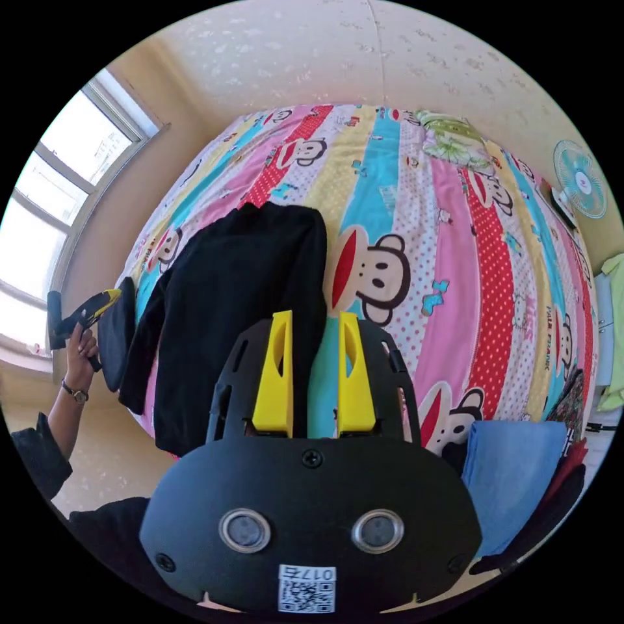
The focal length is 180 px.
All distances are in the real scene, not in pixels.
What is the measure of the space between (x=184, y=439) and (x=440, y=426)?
0.560 m

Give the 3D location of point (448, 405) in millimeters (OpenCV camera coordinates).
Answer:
(250, 159, 253)

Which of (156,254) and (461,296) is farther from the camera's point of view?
(156,254)

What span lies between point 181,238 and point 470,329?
2.667ft

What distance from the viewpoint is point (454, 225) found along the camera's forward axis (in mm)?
318

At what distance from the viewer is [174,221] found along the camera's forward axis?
0.514 metres

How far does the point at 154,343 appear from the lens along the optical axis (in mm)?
420

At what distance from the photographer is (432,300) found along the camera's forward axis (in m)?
0.300

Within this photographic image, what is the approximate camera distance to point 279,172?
45.4 centimetres

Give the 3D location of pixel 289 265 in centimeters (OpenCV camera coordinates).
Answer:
(-4.3, -10.6, 35.3)

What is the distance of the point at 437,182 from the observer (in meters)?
0.353

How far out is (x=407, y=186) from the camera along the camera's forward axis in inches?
14.30

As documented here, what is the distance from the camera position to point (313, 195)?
1.302 ft

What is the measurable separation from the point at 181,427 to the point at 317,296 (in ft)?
1.479

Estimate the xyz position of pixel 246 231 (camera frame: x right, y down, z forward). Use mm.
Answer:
(-157, -212, 396)

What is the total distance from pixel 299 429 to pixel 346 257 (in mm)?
338

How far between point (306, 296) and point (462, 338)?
309 millimetres

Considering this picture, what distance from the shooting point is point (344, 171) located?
404mm

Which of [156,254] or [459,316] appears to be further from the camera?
[156,254]

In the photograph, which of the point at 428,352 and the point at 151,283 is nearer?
the point at 428,352

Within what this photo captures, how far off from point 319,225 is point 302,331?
22.0 cm
